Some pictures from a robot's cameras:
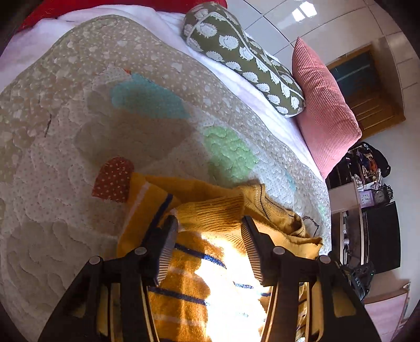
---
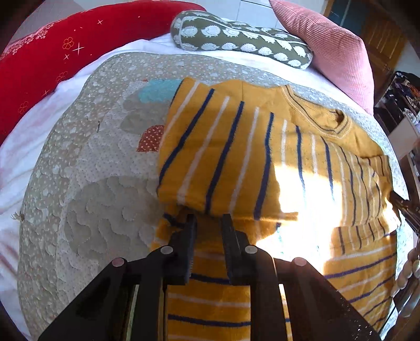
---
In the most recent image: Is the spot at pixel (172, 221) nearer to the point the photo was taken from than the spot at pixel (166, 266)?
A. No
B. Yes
A.
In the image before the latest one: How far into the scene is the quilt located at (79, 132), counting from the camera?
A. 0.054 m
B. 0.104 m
B.
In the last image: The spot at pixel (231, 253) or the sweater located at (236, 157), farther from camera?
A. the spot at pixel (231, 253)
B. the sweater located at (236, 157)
B.
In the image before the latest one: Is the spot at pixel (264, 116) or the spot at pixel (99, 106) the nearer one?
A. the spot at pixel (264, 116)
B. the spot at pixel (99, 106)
B.
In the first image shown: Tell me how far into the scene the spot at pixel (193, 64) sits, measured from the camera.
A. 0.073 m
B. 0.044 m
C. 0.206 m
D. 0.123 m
C.
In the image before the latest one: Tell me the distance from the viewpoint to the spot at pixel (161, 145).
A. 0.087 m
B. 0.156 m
B.
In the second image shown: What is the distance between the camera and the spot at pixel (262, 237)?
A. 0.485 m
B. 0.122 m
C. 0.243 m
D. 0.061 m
B.
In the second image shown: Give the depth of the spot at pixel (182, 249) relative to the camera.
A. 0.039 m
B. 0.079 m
B.
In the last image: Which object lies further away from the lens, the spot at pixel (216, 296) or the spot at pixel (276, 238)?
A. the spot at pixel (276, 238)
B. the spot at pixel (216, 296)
A.
